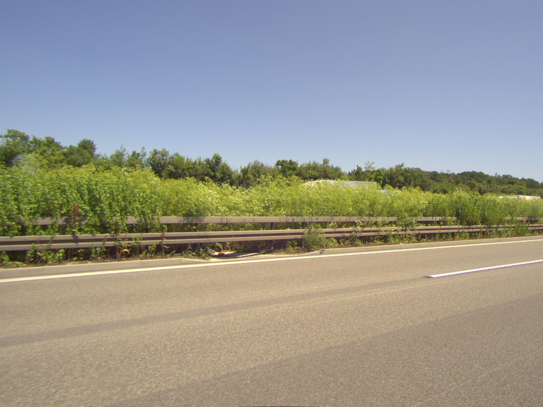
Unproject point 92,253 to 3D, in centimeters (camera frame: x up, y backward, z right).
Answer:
(-132, -921, -485)

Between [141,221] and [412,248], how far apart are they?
9.57m

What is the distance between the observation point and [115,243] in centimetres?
867

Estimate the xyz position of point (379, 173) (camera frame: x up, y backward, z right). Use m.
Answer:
(4.37, -50.12, 16.39)

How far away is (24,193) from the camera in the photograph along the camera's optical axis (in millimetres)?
7890

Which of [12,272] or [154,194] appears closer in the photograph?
[12,272]

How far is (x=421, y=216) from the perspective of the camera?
50.2 feet

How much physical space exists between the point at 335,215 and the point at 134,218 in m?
7.08

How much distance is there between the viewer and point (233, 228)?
11382 mm

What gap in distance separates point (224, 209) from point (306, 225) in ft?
9.34

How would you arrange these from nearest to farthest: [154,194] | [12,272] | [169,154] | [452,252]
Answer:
[12,272] < [154,194] < [452,252] < [169,154]

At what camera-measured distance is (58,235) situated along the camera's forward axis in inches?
316

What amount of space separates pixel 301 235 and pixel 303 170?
3243 cm

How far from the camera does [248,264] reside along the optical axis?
8607 mm

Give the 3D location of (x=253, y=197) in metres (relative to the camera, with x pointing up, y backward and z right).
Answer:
(0.19, -11.66, -0.61)

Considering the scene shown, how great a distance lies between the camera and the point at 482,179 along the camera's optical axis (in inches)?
2771

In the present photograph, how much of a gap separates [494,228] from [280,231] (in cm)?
1339

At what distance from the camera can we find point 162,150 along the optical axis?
34566 millimetres

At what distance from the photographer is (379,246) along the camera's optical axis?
12.8 m

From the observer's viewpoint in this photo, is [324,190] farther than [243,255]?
Yes

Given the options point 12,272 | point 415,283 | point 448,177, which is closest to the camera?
point 415,283

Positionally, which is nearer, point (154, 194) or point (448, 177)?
point (154, 194)

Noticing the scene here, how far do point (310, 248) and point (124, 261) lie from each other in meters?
5.76
